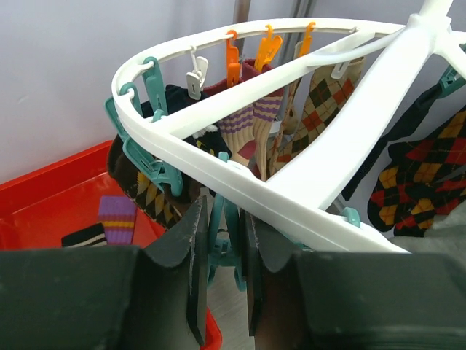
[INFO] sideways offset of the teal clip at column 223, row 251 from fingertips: Left: 2 mm
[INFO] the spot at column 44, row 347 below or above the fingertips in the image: Below
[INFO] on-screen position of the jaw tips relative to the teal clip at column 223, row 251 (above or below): Above
